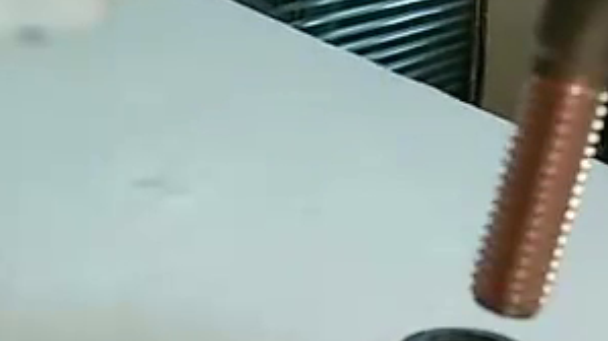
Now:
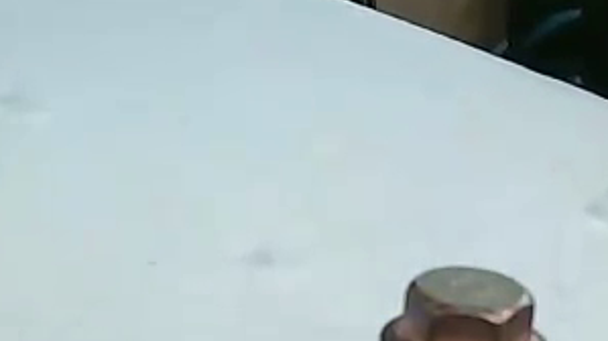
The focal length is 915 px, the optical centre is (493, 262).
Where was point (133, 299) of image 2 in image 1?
out of view
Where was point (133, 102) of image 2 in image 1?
[266, 192]
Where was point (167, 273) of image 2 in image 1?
out of view
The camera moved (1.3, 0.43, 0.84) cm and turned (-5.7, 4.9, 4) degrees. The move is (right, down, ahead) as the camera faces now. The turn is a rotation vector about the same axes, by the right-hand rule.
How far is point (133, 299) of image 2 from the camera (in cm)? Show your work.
Match in image 1: out of view, so can't triangulate
Estimated depth ≈ 30.1 cm
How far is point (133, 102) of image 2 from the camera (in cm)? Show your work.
Match in image 1: (266, 192)
Lens distortion: small
Corrected for the turn = (266, 192) rotated by (5.7, -4.9, -4) degrees = (170, 116)
Shift in x = 170 - 133 = 37 px
Pixels from centre = 170 - 493 = -323 px
Depth = (focal length · move right - pixels from centre · move ahead) / shift = (915 · 1.3 - (-323) · 0.84) / 37 = (1189.5 - (-271.32)) / 37 = 1460.82 / 37 = 39.5 cm
